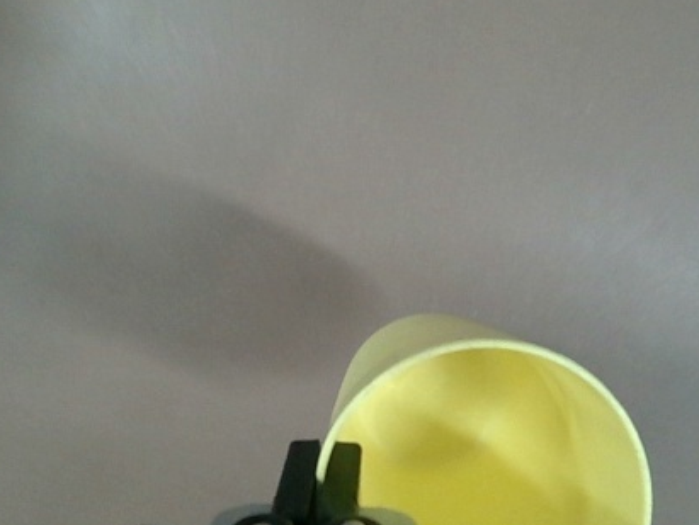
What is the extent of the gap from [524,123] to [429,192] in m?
0.051

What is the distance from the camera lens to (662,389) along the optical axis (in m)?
0.297

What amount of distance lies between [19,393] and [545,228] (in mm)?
243

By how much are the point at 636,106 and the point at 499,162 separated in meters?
0.064

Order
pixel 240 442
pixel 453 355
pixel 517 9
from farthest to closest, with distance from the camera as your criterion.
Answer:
1. pixel 240 442
2. pixel 517 9
3. pixel 453 355

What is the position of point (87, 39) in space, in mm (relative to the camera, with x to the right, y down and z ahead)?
(-109, -93, 274)

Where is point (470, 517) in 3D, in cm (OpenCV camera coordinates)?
(3.7, 7.9, 20.2)

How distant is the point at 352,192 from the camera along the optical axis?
11.17 inches

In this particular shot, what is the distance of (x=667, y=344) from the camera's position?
11.59 inches

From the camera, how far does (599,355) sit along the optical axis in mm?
295

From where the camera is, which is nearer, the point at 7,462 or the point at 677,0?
the point at 677,0

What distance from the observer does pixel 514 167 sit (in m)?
0.283

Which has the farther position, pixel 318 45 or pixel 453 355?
pixel 318 45

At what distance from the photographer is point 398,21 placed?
27.5 centimetres

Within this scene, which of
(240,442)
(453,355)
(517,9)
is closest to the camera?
(453,355)

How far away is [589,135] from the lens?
0.282 metres

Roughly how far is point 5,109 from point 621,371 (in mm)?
291

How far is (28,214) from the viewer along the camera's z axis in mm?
283

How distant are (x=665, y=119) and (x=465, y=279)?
0.111 meters

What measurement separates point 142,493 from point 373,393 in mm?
137

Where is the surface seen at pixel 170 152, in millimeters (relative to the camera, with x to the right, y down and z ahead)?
(-76, -47, 280)

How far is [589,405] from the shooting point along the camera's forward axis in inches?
6.63
